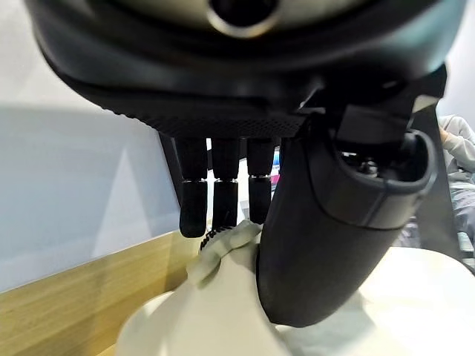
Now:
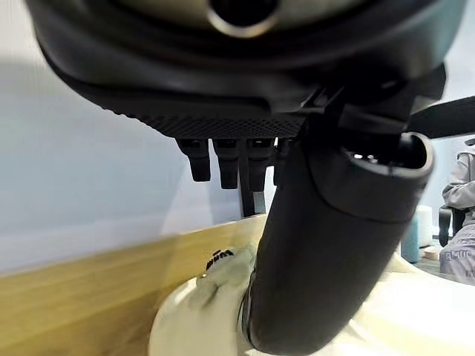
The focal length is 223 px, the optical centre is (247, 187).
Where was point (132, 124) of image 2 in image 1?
[43, 148]
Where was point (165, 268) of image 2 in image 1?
[97, 291]
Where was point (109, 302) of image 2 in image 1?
[35, 337]
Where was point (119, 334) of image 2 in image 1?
out of view
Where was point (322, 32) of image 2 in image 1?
on the gripper
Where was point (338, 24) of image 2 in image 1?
on the gripper
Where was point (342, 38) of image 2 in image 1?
on the gripper
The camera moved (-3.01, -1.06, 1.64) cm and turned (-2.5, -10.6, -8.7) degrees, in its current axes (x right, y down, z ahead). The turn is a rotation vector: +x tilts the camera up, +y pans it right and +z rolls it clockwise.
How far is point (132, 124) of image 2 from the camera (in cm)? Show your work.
Same point in image 1: (43, 148)
Lens distortion: small
With the camera's turn undone = (43, 148) rotated by (2.5, 10.6, 8.7) degrees = (114, 120)
Disparity in x = 114 - 132 = -18 px
Pixels from centre = 114 - 247 = -133 px
Depth = (focal length * move right - pixels from centre * move ahead) / disparity = (223 * (-3.01) - (-133) * 1.64) / (-18) = (-671.23 - (-218.12)) / (-18) = -453.11 / (-18) = 25.2 cm
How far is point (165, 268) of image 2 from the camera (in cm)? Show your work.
Same point in image 1: (97, 291)
Lens distortion: small
With the camera's turn undone = (97, 291) rotated by (2.5, 10.6, 8.7) degrees = (141, 252)
Disparity in x = 141 - 165 = -24 px
Pixels from centre = 141 - 247 = -106 px
Depth = (focal length * move right - pixels from centre * move ahead) / disparity = (223 * (-3.01) - (-106) * 1.64) / (-24) = (-671.23 - (-173.84)) / (-24) = -497.39 / (-24) = 20.7 cm
